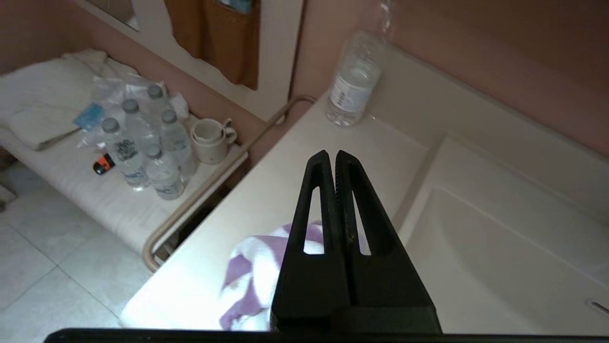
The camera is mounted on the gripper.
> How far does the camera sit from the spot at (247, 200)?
443 mm
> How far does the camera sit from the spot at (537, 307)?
448 mm
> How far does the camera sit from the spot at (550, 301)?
441 mm
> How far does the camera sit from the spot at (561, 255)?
422 mm
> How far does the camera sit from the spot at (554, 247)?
427 mm
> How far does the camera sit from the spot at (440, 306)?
443 mm
